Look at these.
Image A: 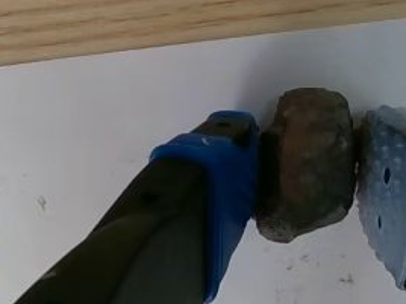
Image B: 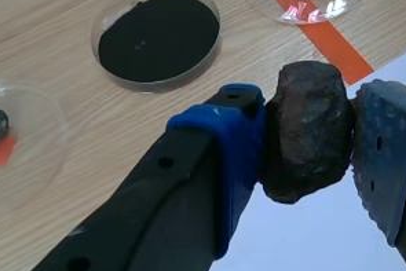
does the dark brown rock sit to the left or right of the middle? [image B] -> right
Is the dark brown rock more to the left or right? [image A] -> right
